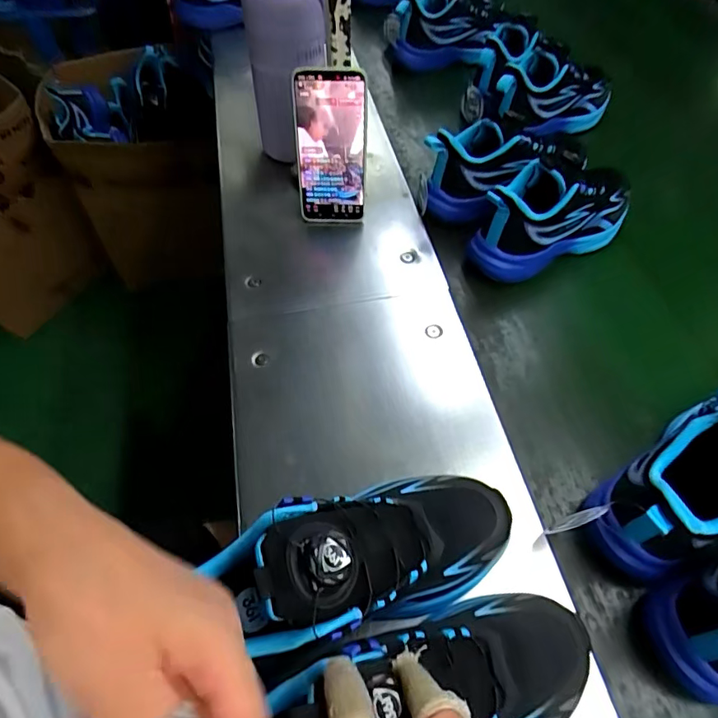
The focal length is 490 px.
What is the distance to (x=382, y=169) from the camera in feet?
2.175

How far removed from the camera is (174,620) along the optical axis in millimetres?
184

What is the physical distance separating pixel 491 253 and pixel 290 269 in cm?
22.8

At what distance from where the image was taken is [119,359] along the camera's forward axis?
162.5cm

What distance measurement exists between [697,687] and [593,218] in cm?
45.0

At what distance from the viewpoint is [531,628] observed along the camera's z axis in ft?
0.989

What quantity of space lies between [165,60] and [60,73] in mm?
334

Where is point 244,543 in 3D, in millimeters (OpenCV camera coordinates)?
(-70, 112, 300)

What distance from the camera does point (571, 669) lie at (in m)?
0.294

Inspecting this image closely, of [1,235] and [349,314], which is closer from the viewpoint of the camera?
[349,314]

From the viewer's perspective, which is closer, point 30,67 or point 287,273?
point 287,273

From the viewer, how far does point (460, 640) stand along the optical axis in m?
0.285

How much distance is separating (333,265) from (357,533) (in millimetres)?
347

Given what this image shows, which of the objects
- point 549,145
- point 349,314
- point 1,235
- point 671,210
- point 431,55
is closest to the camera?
point 349,314

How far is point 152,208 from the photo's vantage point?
3.958ft

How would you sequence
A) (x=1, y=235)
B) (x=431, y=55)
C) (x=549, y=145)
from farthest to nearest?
(x=1, y=235)
(x=431, y=55)
(x=549, y=145)

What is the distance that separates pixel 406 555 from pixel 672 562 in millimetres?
207

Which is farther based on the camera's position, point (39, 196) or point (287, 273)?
point (39, 196)

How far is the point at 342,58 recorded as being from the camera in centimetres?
50.3

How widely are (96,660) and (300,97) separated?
0.512 m

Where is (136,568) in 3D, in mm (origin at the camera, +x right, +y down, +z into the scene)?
(-86, 81, 189)

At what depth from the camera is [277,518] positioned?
0.296 metres

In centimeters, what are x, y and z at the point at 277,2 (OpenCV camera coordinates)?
(-8.8, -38.2, 52.7)
